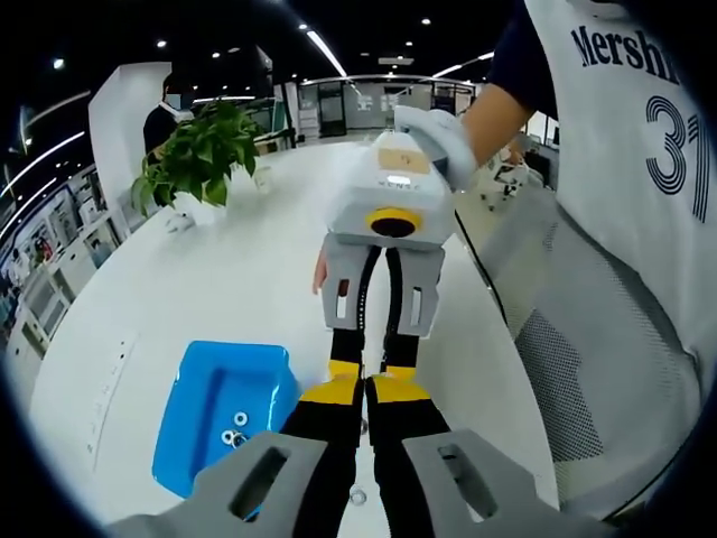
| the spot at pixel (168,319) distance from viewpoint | 11.6 in. |
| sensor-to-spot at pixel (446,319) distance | 11.1 in. |
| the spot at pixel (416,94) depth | 188.5 in. |
